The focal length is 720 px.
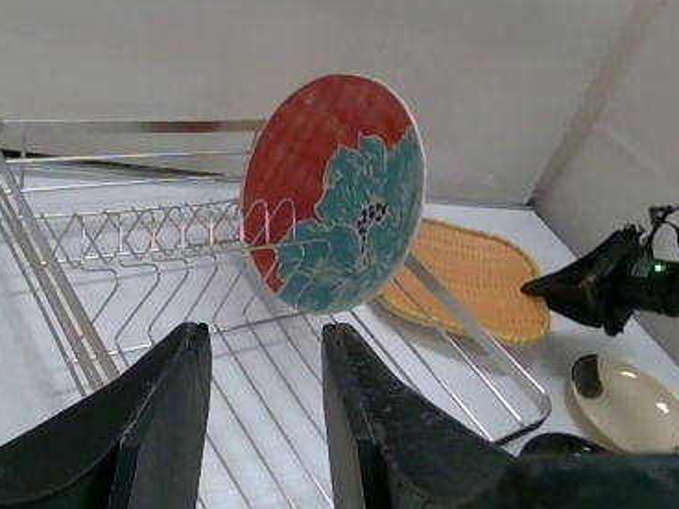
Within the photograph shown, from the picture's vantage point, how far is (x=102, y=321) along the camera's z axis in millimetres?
590

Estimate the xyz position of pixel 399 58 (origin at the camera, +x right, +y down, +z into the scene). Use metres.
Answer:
(0.070, -0.232, 0.859)

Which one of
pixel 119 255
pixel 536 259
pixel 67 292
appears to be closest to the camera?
pixel 67 292

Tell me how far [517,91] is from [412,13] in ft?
0.73

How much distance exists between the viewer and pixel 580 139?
107.5cm

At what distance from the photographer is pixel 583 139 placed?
1.07 metres

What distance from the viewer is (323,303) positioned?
64.1cm

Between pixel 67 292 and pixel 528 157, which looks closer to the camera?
pixel 67 292

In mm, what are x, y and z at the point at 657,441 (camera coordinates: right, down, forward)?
(323, 191, 754)

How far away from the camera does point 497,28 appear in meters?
0.90

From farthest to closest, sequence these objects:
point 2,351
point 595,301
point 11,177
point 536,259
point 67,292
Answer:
point 536,259
point 595,301
point 11,177
point 2,351
point 67,292

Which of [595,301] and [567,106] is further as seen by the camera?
[567,106]

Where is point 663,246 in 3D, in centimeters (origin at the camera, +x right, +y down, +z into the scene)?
(35.3, -0.9, 81.1)

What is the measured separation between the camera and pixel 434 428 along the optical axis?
0.09m

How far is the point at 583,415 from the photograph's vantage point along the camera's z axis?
2.426 ft

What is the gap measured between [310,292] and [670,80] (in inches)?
23.78

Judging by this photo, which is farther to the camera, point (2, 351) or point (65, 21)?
point (65, 21)

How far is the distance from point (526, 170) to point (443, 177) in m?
0.15

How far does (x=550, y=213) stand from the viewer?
1.13 metres

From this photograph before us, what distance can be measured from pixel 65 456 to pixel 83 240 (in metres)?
0.62

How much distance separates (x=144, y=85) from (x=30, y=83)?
0.372 ft

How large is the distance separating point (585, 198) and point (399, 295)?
44.6 centimetres

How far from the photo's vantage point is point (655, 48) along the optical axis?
97.1 cm
